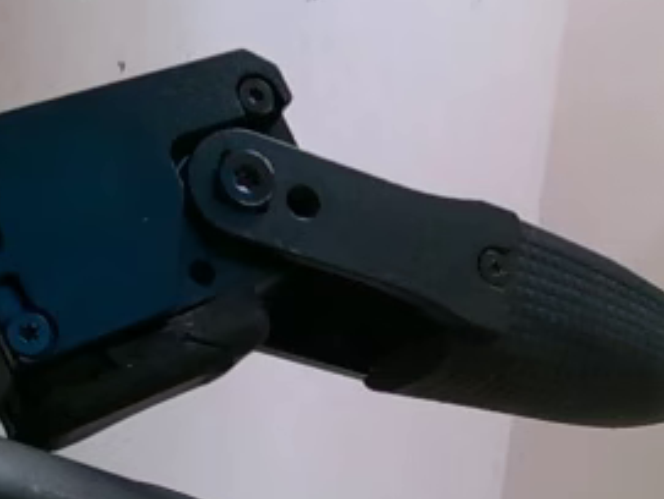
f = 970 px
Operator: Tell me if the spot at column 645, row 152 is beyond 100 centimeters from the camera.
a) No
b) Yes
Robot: a
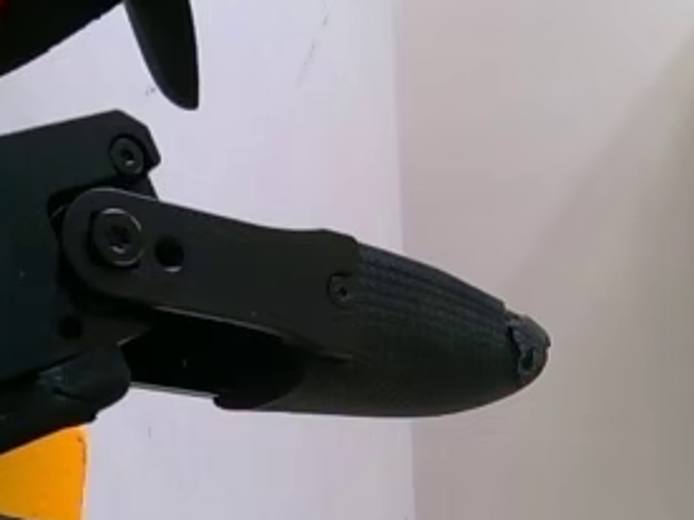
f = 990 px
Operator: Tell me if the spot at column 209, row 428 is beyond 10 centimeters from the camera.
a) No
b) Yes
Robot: b
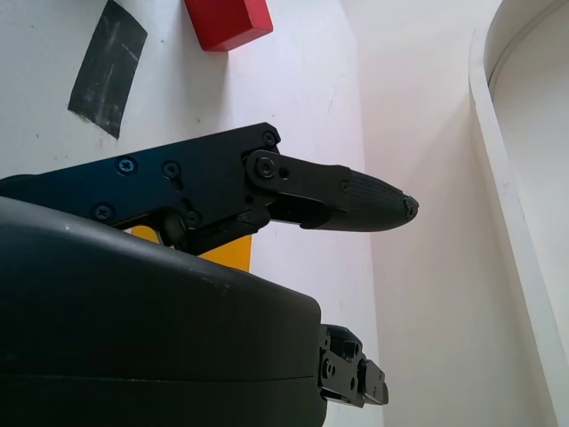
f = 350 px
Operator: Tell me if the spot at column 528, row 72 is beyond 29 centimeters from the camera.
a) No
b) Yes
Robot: b
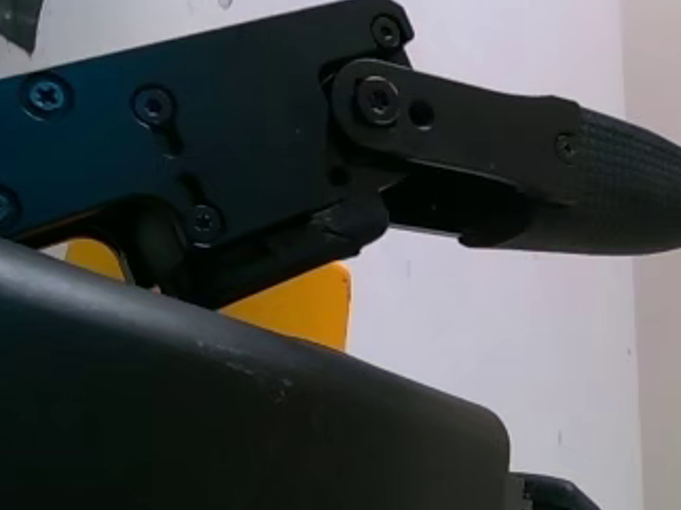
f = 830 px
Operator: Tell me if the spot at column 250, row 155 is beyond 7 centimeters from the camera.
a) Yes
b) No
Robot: a
